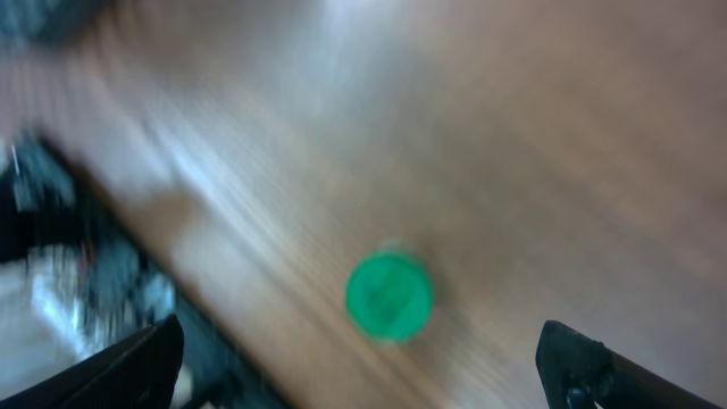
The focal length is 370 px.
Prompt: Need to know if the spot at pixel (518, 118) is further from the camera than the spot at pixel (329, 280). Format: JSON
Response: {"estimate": false}

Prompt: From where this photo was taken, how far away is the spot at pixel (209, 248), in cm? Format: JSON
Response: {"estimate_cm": 41.0}

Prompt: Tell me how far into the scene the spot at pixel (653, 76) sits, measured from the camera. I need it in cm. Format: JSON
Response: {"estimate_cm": 29.8}

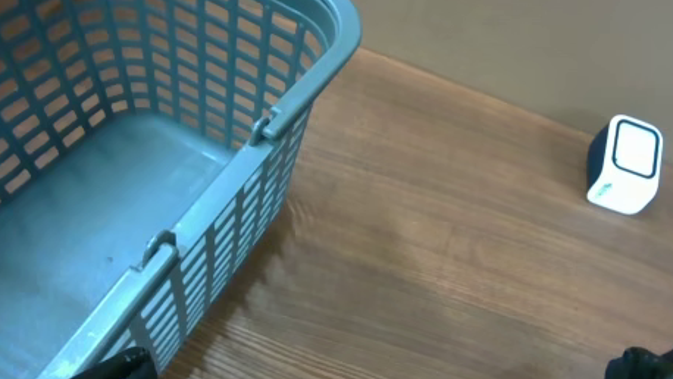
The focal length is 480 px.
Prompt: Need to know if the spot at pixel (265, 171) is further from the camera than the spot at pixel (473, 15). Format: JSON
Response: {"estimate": false}

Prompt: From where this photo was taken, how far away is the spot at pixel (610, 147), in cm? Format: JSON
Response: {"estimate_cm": 65.8}

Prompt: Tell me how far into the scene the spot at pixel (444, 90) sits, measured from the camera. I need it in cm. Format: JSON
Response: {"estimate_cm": 78.0}

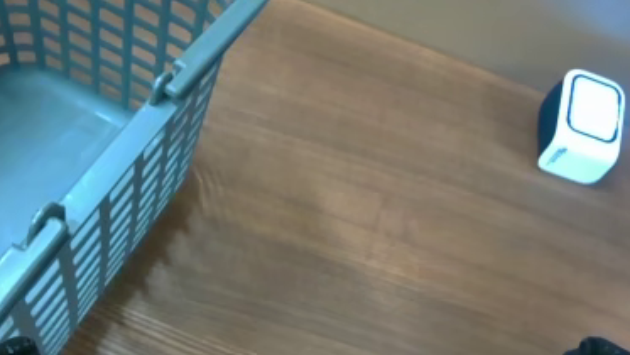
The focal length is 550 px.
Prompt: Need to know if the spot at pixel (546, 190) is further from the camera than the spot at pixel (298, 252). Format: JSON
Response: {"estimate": true}

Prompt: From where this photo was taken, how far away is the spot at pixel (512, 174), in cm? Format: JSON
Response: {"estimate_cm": 71.2}

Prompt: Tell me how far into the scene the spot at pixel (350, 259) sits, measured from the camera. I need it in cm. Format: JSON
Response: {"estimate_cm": 58.7}

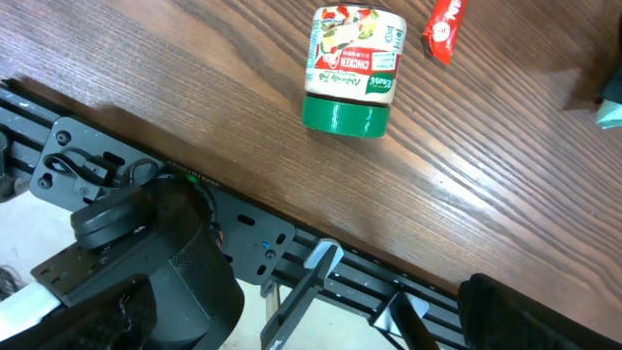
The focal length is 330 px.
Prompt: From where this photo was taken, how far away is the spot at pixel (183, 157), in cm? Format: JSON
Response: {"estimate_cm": 27.9}

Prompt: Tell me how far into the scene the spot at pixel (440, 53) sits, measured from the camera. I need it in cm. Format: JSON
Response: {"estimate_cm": 27.3}

